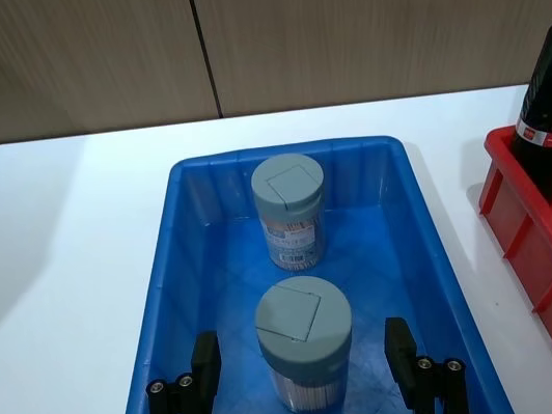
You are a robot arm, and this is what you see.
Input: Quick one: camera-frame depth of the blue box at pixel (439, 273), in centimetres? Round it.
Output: Looks like 22 cm.
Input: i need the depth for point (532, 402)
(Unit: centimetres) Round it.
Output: The depth is 24 cm.
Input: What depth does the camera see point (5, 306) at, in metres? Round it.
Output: The depth is 0.32 m.
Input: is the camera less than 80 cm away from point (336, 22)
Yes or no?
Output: Yes.
